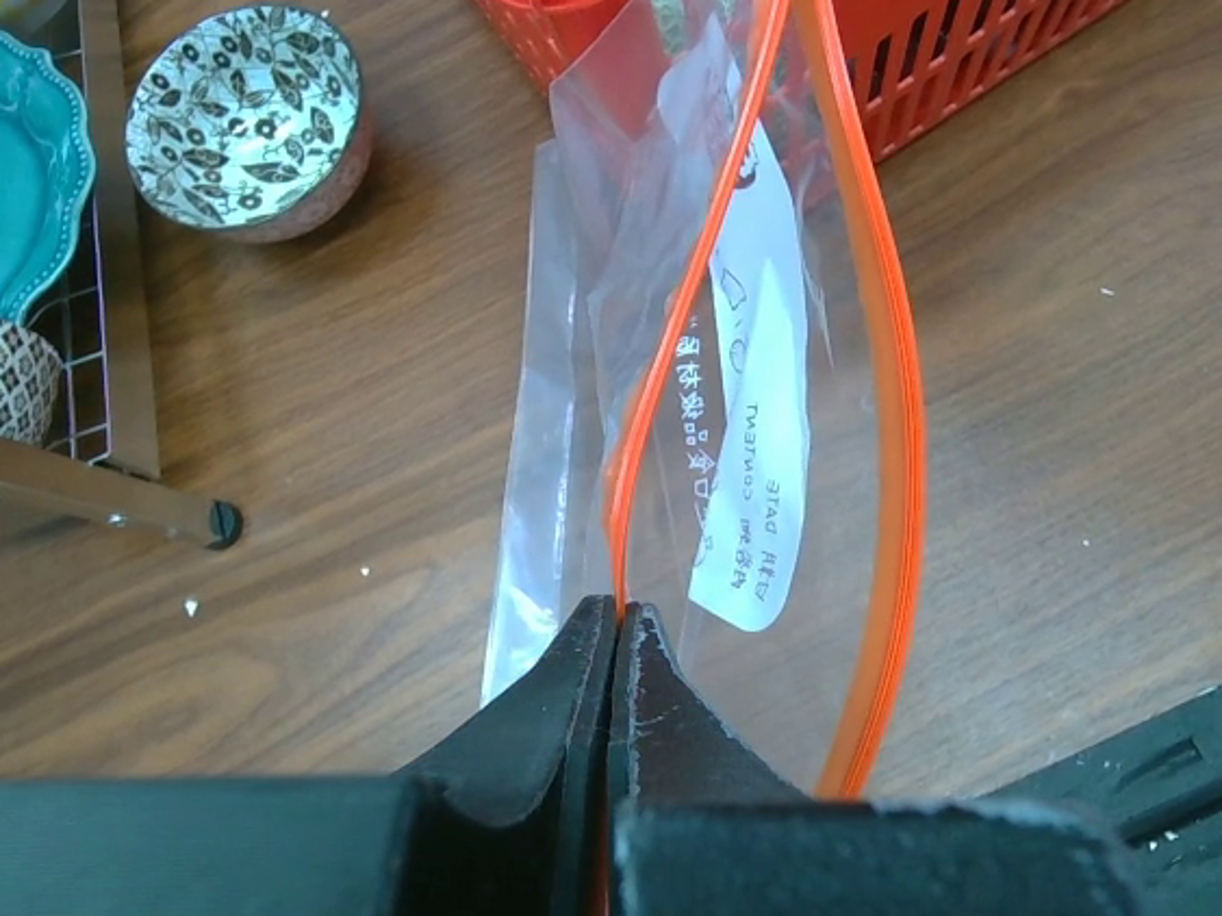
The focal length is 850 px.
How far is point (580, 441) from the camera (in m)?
0.38
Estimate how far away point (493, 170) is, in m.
0.42
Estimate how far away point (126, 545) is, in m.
0.41
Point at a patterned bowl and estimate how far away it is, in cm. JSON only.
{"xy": [250, 140], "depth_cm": 42.7}
